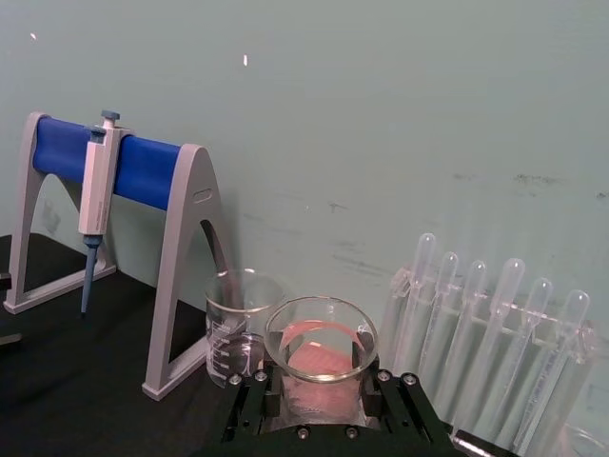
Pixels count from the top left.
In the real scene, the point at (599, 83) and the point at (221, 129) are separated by 371 millimetres, point to point.
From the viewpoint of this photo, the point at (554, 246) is 319 millimetres away.
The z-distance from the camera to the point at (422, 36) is 323 millimetres.
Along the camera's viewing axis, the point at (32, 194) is 506 millimetres out.
